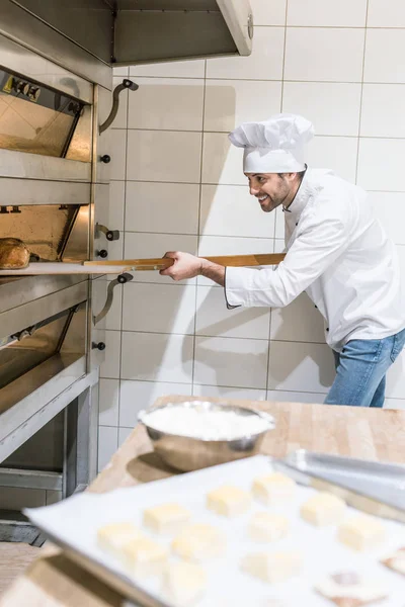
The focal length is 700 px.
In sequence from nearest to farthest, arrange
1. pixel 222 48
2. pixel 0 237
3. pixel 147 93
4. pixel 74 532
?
pixel 74 532 → pixel 0 237 → pixel 222 48 → pixel 147 93

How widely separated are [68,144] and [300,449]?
153 centimetres

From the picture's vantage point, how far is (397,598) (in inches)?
29.2

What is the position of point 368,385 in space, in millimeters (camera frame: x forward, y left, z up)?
(2375, -562, -280)

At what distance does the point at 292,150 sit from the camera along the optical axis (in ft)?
7.57

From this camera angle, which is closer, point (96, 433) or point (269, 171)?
point (269, 171)

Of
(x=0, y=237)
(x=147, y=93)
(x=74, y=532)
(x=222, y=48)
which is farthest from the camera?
(x=147, y=93)

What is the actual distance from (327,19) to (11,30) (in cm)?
150

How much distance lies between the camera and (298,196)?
234 centimetres

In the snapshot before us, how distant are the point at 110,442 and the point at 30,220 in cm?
127

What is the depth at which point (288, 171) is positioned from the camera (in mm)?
2309

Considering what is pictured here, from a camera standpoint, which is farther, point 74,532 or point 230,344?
point 230,344

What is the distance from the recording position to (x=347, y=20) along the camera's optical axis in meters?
2.73

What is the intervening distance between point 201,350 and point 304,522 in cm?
206

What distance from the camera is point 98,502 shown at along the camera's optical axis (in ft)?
2.99

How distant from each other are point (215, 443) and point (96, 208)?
1.64 metres

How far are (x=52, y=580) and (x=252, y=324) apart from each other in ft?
7.15

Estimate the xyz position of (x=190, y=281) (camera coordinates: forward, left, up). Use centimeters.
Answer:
(293, 5, 9)

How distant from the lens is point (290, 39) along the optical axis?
2754 millimetres

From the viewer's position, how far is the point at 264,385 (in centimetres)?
295

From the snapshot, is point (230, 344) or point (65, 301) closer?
point (65, 301)

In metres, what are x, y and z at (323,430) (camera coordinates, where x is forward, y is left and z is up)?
(1.37, -0.24, -0.25)

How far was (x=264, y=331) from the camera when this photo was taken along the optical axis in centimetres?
293
